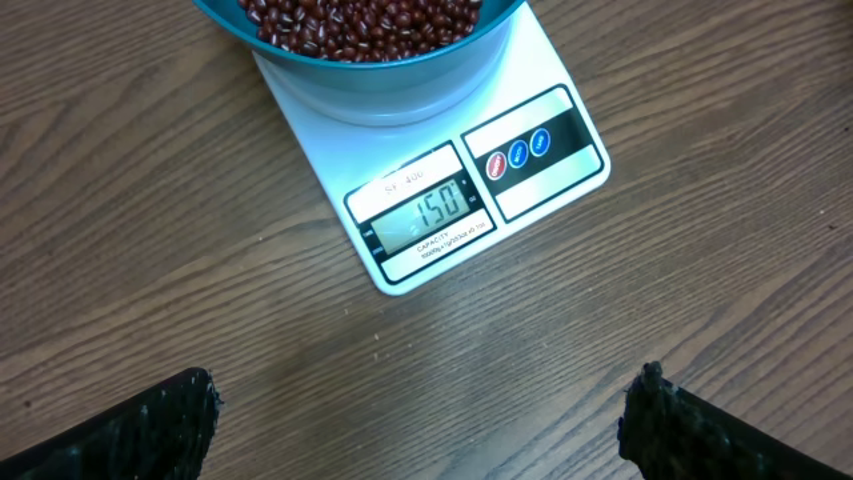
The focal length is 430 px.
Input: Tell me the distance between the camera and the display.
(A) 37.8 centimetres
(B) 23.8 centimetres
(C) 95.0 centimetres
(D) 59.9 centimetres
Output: (B) 23.8 centimetres
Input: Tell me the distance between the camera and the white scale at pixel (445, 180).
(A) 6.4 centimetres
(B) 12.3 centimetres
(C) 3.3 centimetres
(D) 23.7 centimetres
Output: (D) 23.7 centimetres
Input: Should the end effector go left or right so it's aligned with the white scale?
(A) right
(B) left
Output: (A) right
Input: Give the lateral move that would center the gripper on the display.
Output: right: 0.5 centimetres
